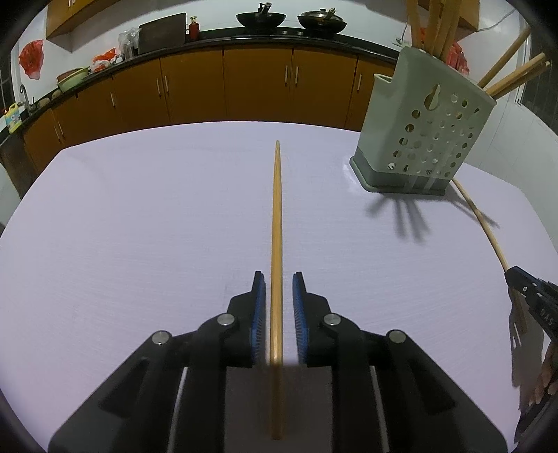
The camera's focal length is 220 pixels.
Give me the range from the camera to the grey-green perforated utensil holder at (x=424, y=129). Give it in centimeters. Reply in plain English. The depth is 14.4 cm.
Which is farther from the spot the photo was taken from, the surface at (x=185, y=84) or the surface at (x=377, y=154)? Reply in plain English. The more distant is the surface at (x=185, y=84).
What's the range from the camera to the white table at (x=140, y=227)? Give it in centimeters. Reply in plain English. The white table at (x=140, y=227) sits about 15.8 cm away.
